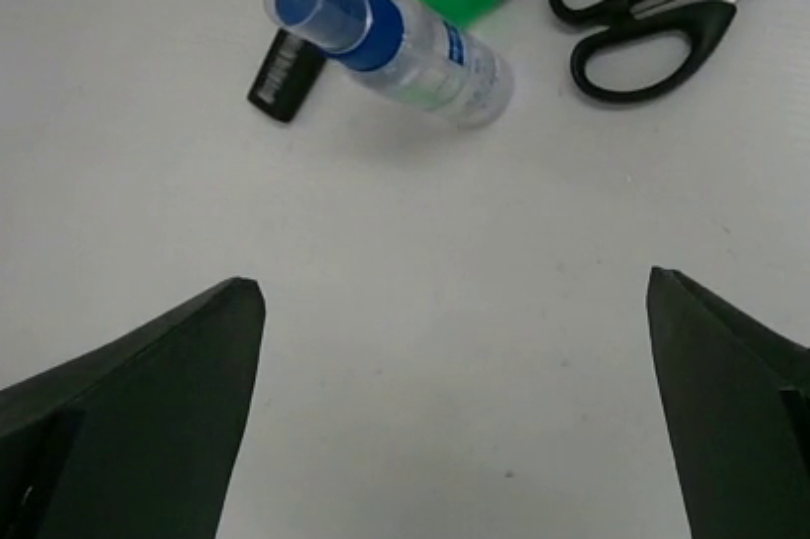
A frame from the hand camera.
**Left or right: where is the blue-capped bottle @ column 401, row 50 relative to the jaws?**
left

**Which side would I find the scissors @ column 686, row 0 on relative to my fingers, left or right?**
right

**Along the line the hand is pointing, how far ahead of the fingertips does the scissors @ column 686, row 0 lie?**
about 15.2 cm

